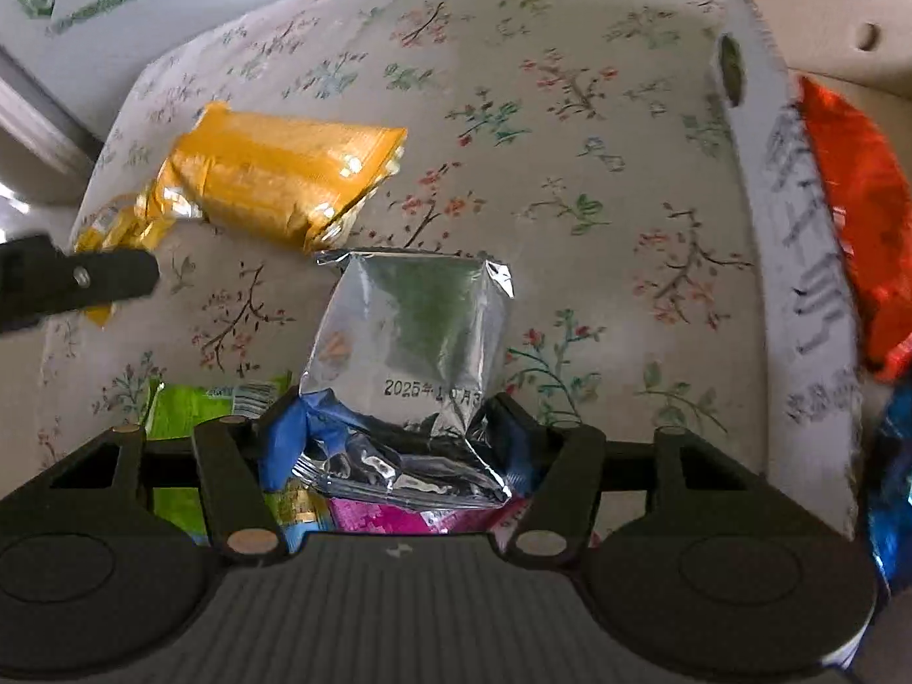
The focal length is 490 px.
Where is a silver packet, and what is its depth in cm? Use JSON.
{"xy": [406, 342], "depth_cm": 12.6}
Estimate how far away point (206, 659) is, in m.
0.035
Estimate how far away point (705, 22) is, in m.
0.222
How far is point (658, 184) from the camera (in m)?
0.187
